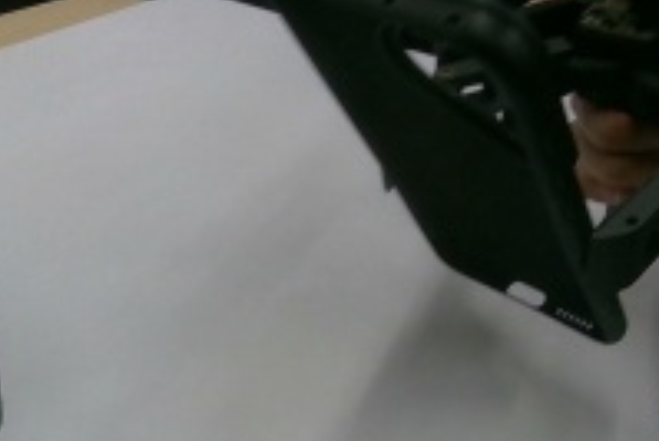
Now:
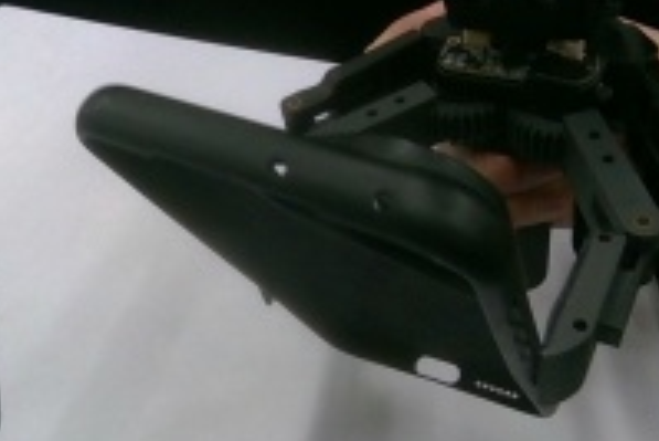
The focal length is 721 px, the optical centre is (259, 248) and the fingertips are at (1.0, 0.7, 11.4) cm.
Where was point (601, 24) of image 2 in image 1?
out of view
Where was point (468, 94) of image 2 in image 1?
[599, 51]
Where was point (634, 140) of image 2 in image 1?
out of view
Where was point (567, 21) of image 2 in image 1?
out of view
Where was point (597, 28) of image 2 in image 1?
out of view
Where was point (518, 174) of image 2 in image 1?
[634, 132]
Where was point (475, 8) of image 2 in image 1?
out of view
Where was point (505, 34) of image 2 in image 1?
[642, 1]
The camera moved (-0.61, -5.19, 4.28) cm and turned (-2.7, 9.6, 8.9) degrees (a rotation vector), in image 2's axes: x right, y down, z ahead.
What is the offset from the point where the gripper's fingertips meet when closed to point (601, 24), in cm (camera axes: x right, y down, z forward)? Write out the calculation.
Match in image 1: out of view, so can't triangulate
Estimated depth ≈ 20.5 cm
Right of the camera = (x - centre x) × depth / focal length = (601 - 259) × 20.5 / 721 = 9.7 cm
Down from the camera = (y - centre y) × depth / focal length = (24 - 248) × 20.5 / 721 = -6.4 cm
From the fingertips = (right, down, depth) - fingertips = (9.7, -6.4, 20.5) - (1.0, 0.7, 11.4) = (8.7, -7.1, 9.1) cm
Between the fingers? no
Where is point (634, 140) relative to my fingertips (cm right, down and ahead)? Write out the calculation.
Match in image 1: out of view, so can't triangulate
Estimated depth ≈ 20.4 cm
Right of the camera = (x - centre x) × depth / focal length = (634 - 259) × 20.4 / 721 = 10.6 cm
Down from the camera = (y - centre y) × depth / focal length = (140 - 248) × 20.4 / 721 = -3.1 cm
From the fingertips = (right, down, depth) - fingertips = (10.6, -3.1, 20.4) - (1.0, 0.7, 11.4) = (9.6, -3.8, 9.0) cm
Between the fingers? no
